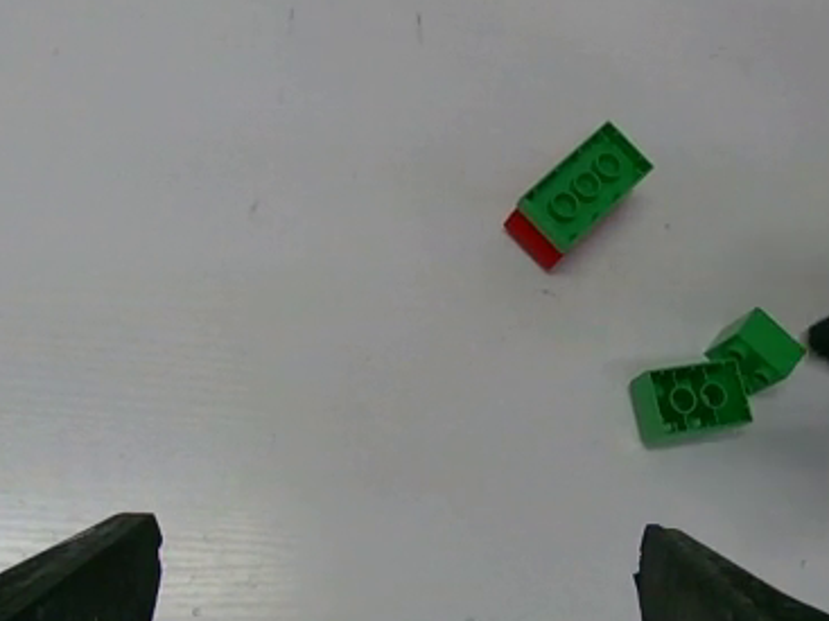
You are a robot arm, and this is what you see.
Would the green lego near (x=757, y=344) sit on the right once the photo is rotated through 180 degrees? no
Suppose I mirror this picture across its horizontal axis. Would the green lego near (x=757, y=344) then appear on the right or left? right
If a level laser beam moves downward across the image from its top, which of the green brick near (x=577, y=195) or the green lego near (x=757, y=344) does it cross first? the green brick
